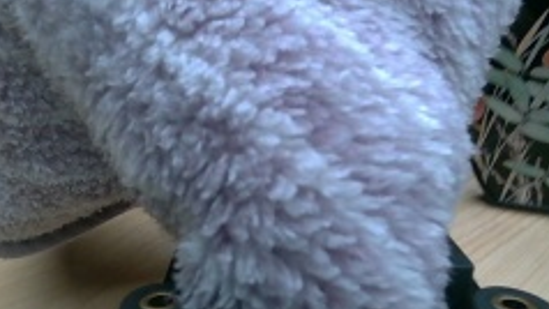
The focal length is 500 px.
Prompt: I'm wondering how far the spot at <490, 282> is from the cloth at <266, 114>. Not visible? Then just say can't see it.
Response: ~17.9 centimetres

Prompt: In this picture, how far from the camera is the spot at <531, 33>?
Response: ~21.5 centimetres

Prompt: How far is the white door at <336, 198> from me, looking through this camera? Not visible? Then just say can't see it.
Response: can't see it

